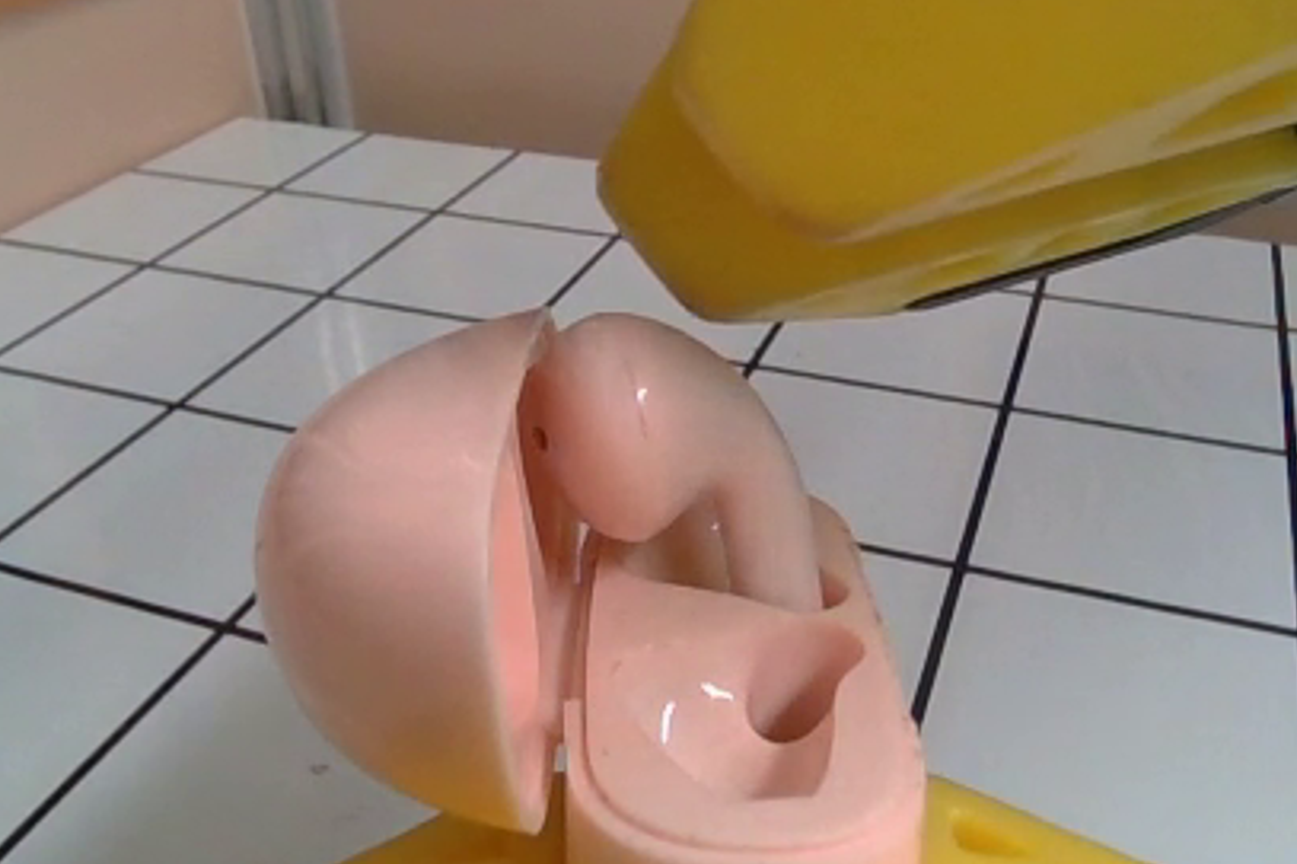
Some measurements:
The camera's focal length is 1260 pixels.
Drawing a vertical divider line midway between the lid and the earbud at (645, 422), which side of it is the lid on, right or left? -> left
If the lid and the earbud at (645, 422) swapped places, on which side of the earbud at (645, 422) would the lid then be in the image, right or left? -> right
